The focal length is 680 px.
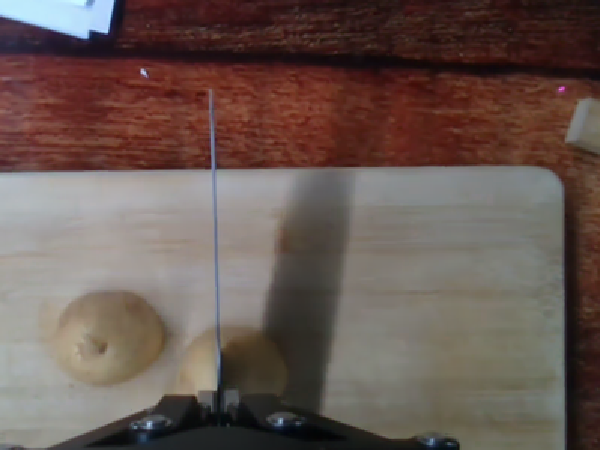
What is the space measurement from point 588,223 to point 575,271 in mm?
24

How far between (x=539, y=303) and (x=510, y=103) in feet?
0.319

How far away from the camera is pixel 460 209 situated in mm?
324

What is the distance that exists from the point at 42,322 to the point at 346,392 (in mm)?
144

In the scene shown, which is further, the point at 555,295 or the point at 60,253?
the point at 555,295

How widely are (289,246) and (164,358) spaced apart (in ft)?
0.256

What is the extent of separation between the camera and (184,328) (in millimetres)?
312

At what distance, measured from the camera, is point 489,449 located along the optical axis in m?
0.327

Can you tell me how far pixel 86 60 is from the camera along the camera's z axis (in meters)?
0.323

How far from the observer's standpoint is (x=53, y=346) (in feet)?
0.945

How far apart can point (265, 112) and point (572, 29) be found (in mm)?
155

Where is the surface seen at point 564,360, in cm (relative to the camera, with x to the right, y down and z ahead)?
(12.2, 6.3, 33.1)

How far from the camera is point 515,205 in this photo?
326mm

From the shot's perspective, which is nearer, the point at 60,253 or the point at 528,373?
the point at 60,253

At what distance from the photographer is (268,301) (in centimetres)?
31.5

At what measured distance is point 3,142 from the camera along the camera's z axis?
0.320m

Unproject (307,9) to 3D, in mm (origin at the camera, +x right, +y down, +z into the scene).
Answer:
(4, -105, 334)

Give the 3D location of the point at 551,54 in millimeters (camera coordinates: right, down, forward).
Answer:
(122, -83, 346)

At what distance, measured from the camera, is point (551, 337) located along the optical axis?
0.328m

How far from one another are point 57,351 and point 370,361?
0.463 feet
